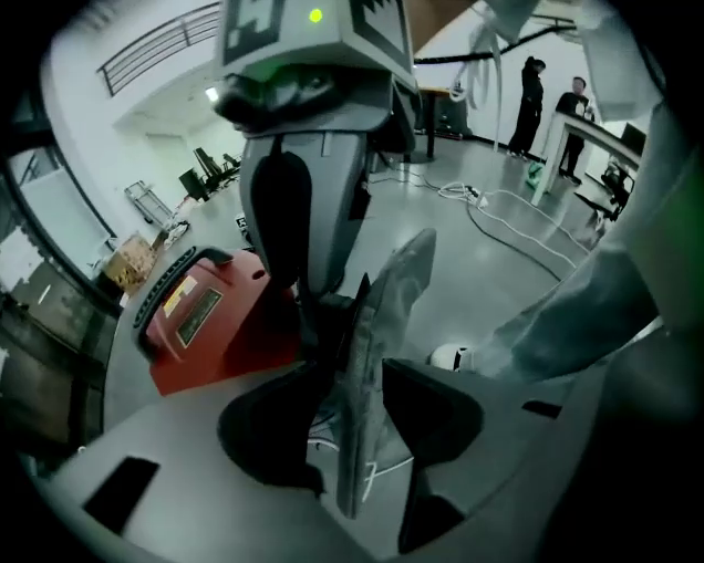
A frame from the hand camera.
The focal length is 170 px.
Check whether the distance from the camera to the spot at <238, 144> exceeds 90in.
yes
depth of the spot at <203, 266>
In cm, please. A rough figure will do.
20cm
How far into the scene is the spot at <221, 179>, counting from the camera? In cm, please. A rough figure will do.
465cm
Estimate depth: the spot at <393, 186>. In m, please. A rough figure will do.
1.20m
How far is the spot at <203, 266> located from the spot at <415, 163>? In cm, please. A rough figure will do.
204cm
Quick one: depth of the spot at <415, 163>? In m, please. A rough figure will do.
1.52m
